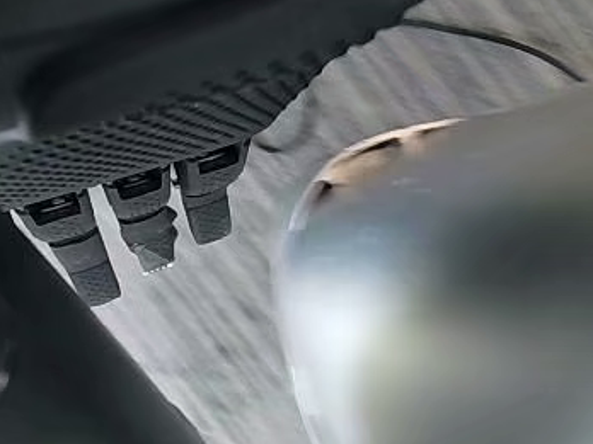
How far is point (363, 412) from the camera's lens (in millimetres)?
127

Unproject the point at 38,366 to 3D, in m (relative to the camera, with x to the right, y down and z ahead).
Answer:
(-0.033, 0.018, 0.060)

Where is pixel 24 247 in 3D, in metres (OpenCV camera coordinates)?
(-0.037, 0.003, 0.065)

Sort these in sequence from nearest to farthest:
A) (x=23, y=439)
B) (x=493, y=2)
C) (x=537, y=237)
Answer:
(x=23, y=439)
(x=537, y=237)
(x=493, y=2)

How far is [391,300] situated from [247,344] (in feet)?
1.780

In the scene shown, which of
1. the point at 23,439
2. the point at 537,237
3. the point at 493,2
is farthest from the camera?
the point at 493,2

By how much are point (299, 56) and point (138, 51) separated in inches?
0.95

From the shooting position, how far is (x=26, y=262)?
0.211 feet

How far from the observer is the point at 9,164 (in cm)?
7.8

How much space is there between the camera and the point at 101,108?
6.9 cm

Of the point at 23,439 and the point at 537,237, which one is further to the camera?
the point at 537,237

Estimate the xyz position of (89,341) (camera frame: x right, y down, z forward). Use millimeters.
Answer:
(-29, 17, 68)

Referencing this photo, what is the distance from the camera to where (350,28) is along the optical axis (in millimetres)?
76

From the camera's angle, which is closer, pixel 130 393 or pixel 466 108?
pixel 130 393

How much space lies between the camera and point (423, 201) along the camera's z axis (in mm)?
107

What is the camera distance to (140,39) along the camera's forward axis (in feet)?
0.211

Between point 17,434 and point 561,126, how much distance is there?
112 millimetres

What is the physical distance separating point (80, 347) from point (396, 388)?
81 millimetres

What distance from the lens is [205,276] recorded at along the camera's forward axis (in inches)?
24.45

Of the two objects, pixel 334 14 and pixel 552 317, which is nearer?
pixel 334 14

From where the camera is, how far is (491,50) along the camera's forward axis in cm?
59.7

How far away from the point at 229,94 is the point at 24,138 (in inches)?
1.23
